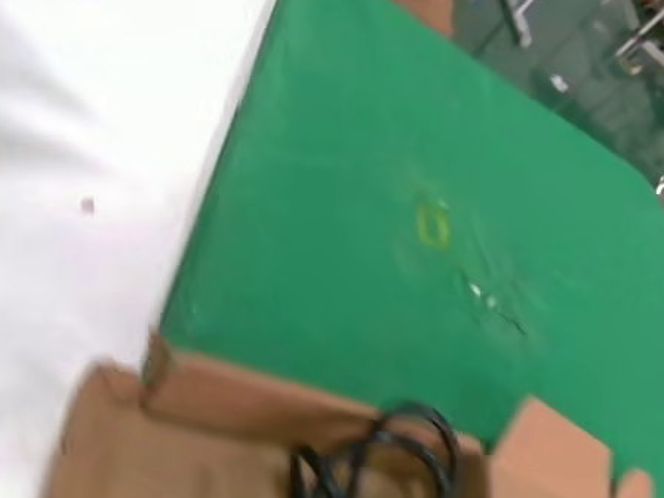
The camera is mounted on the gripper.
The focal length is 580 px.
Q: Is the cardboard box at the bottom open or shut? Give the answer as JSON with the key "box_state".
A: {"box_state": "open"}
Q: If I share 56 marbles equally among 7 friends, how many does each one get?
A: Each friend gets 8 marbles.
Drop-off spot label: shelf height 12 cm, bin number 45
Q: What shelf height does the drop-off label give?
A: The label gives a shelf height of 12 cm.
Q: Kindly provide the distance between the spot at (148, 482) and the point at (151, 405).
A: About 1.4 inches, straight-line.
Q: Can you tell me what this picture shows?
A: A blurry view looks down on a green surface beside a white one, with a cardboard box holding a looped cable in the foreground.
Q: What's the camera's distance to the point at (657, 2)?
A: The camera is 154.4 inches from the point at (657, 2).
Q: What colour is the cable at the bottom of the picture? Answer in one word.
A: Black
